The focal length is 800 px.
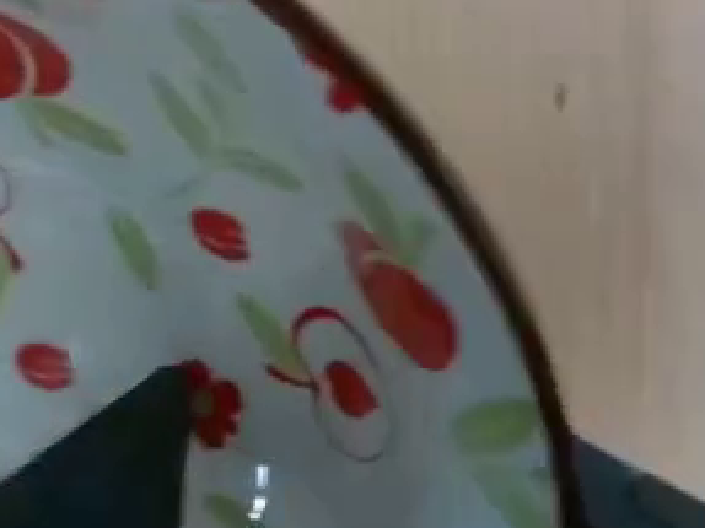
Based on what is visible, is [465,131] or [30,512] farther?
[465,131]

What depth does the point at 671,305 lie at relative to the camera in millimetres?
115

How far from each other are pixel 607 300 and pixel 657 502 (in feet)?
0.15

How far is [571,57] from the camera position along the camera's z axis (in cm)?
10.5

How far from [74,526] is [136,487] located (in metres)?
0.01

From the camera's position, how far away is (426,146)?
0.11m

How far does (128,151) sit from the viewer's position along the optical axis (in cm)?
10.6

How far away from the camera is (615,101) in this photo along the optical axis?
0.349ft

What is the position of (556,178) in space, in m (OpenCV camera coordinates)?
(0.026, -0.011, 0.109)

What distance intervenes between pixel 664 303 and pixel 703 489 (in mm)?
30

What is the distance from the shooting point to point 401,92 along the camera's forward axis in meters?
0.10

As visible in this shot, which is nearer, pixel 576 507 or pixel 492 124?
pixel 576 507

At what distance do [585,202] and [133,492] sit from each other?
70 mm

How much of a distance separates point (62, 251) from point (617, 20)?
0.08 meters

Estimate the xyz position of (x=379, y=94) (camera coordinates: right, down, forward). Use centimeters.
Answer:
(0.3, -2.2, 10.5)

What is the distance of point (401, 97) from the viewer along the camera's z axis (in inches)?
4.16

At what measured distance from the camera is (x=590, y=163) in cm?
10.9

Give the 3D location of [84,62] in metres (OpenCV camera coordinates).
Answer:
(-0.035, -0.026, 0.100)

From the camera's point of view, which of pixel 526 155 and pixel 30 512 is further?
pixel 526 155

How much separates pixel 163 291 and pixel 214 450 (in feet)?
0.08

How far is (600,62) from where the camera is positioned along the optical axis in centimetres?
10.5
